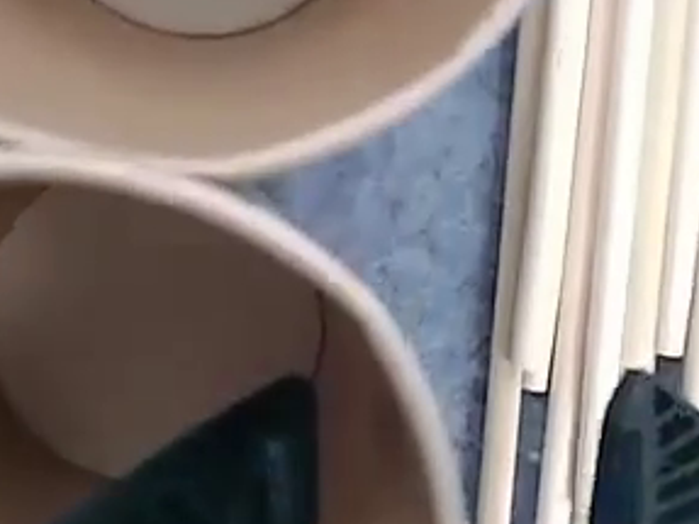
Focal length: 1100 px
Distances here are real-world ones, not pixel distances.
The estimated distance from point <3, 254> to point <590, 96> is 10.0 centimeters.
A string stretched from point <680, 378> to point <663, 213> would measure 2.9 centimeters.
The direct distance between point <244, 347> and point <235, 474> works out to 7.4 centimeters.
Point <235, 474> lies at roughly 11.2 centimeters from the camera.
